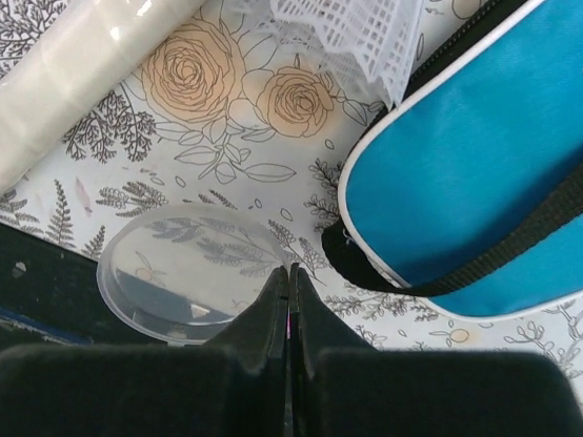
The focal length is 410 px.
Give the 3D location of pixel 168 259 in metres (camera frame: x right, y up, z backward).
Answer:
(-0.059, -0.020, -0.200)

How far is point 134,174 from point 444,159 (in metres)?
0.126

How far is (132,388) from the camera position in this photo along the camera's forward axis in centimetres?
3.2

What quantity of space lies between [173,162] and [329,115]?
68mm

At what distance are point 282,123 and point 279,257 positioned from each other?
63mm

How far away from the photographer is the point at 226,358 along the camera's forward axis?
3.6cm

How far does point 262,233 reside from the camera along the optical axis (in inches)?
7.33

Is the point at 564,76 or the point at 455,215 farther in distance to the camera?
the point at 455,215

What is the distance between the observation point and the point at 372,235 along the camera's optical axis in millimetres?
154

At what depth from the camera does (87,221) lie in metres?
0.194

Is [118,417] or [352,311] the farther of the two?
[352,311]

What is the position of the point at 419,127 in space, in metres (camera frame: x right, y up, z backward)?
(0.041, 0.029, -0.132)

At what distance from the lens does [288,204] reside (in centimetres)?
17.7

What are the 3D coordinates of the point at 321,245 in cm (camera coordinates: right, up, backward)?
(1.3, -1.2, -18.6)

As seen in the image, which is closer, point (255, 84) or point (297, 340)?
point (297, 340)

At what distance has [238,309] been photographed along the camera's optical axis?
0.693 ft

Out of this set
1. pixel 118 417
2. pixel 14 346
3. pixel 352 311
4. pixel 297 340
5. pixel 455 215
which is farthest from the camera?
pixel 14 346

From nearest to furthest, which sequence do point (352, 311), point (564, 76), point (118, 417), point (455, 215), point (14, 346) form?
1. point (118, 417)
2. point (564, 76)
3. point (455, 215)
4. point (352, 311)
5. point (14, 346)

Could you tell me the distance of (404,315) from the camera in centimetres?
20.1

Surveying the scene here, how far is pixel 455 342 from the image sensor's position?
0.206 metres

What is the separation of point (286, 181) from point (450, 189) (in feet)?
0.212

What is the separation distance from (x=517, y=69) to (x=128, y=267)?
18.3 cm

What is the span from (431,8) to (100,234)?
0.169 meters
